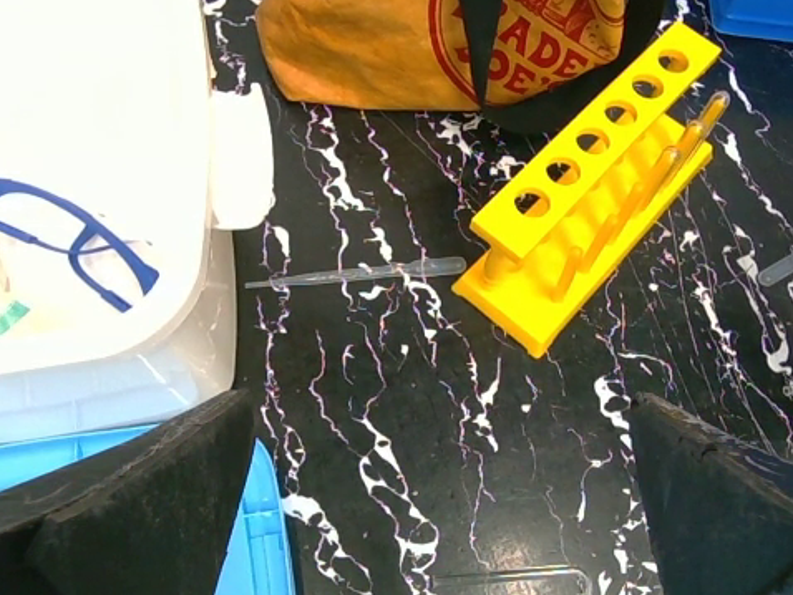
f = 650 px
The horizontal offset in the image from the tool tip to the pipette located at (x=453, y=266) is 0.5 cm right.
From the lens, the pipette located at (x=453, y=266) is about 45.9 cm away.
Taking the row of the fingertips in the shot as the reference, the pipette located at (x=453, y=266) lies above it.
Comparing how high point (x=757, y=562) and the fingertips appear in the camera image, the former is lower.
